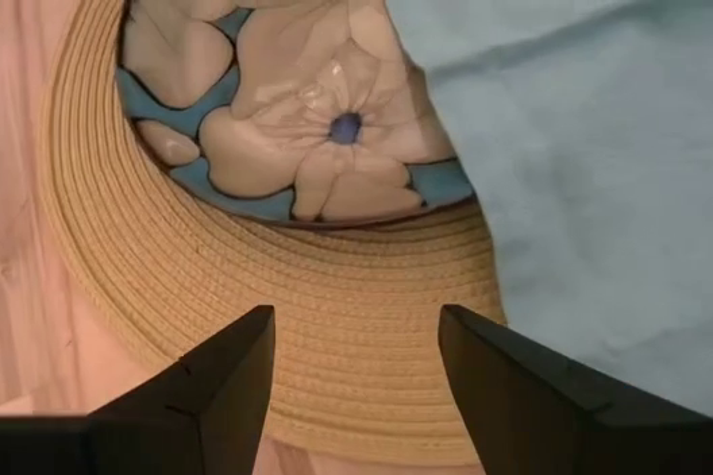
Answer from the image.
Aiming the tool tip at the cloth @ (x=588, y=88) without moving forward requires 94 millimetres right and 54 millimetres up.
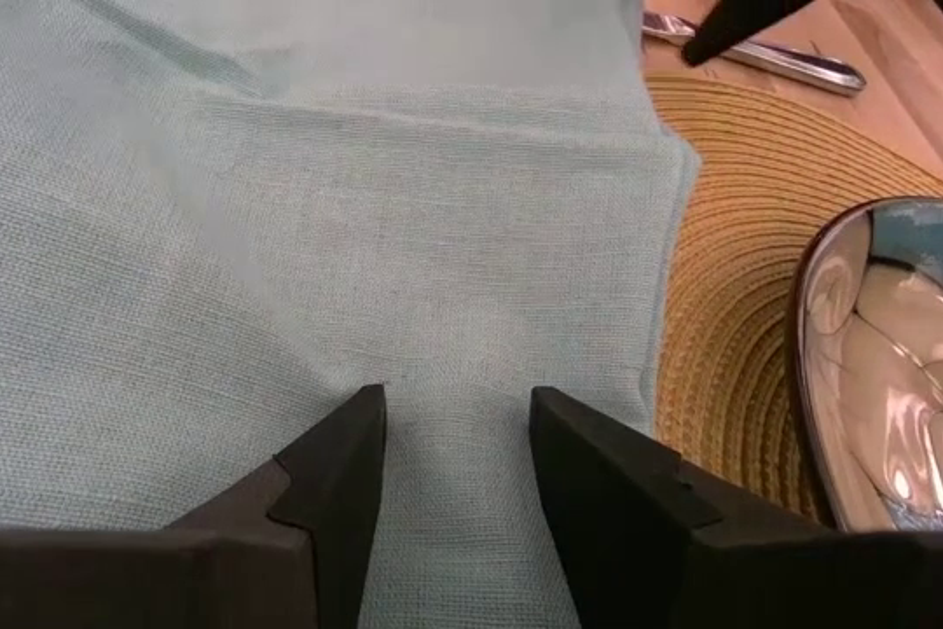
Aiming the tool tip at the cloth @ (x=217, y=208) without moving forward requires 52 millimetres left and 36 millimetres up.
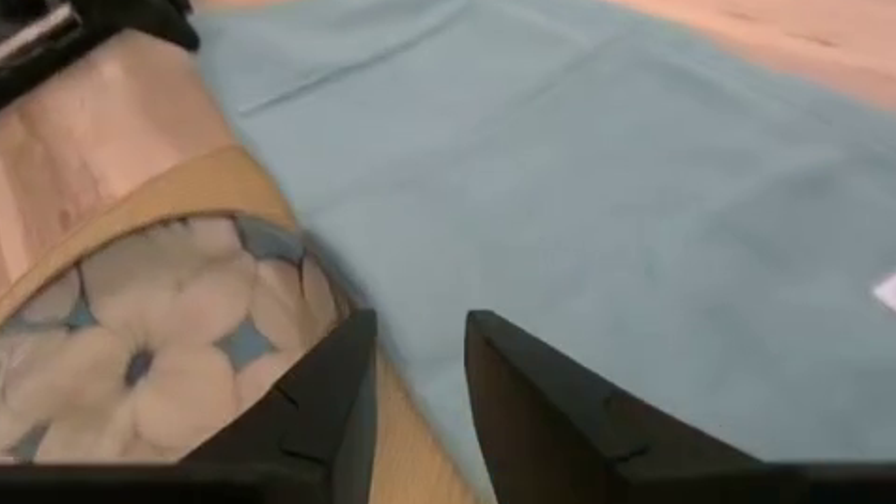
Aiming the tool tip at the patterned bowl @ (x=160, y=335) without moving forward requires 110 millimetres left and 97 millimetres down.
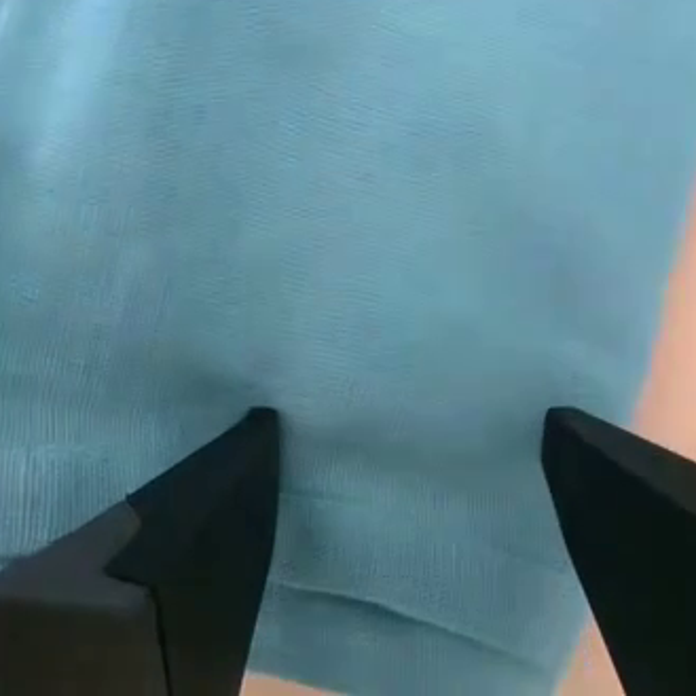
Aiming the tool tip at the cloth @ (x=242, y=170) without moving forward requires 28 millimetres left and 41 millimetres up.
